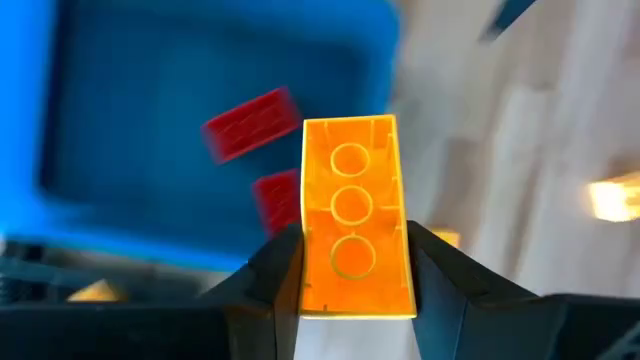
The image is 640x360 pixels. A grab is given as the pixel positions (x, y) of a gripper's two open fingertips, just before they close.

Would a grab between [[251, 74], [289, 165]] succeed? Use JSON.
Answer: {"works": true}

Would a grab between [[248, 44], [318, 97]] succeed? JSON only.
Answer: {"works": false, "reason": "misses"}

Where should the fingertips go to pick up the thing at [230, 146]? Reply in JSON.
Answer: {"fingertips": [[241, 95], [270, 157]]}

